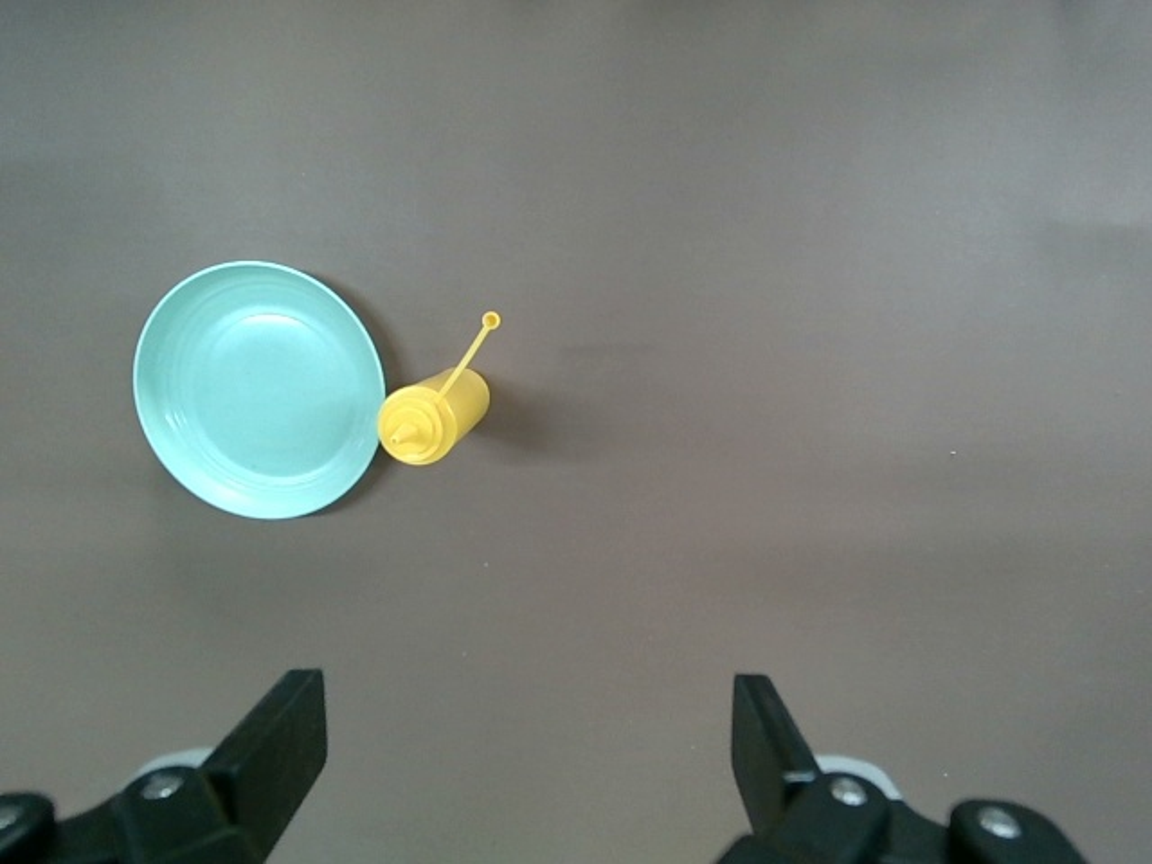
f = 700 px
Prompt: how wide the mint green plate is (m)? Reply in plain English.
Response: Close to 0.196 meters.

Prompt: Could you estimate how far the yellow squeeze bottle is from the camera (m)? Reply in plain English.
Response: I'd estimate 0.401 meters.

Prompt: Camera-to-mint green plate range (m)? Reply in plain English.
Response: Roughly 0.551 meters.

